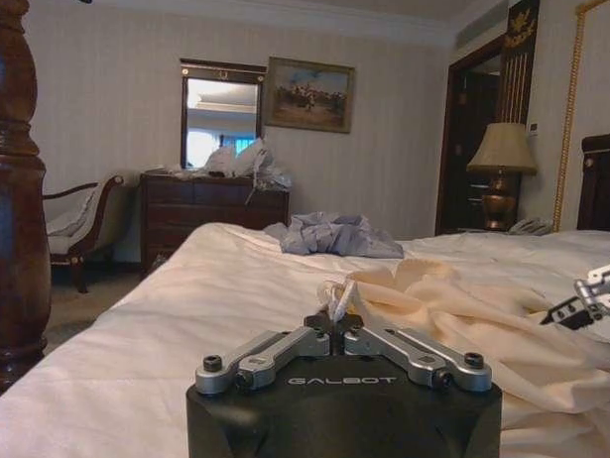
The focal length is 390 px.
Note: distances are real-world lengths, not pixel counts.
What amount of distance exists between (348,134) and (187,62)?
1504mm

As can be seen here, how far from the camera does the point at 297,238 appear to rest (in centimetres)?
114.4

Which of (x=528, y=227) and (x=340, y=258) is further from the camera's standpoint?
(x=528, y=227)

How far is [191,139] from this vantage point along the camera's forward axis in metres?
3.339

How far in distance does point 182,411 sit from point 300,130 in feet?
11.001

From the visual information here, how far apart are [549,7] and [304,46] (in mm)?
1857

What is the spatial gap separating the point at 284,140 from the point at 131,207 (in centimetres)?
140.1

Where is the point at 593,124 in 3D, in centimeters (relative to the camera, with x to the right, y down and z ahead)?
(158.7, -57.6, 211.7)

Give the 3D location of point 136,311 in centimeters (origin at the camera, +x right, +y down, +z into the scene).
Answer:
(-24.5, 12.1, 57.0)

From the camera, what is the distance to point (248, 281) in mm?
755

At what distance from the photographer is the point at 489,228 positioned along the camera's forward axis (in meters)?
2.592

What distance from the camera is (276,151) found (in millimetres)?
3493

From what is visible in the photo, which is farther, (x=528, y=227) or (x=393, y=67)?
(x=393, y=67)

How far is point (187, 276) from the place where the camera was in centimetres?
76.5

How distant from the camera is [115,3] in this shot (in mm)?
3169

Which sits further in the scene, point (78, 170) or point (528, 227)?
point (78, 170)

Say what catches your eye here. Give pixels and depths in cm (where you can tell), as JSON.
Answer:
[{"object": "dark turned-wood coat stand", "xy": [15, 187], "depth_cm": 59.3}, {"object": "crumpled cream shirt", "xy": [466, 316]}, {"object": "small grey garment", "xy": [331, 235], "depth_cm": 118.6}]

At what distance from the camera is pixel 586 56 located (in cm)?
218.3
